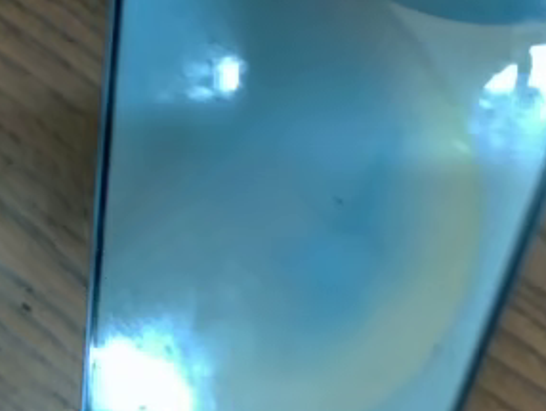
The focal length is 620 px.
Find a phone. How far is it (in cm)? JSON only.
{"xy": [356, 60], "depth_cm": 9.5}
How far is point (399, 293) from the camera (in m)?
0.111
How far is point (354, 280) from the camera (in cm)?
11.1
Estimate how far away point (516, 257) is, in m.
0.111
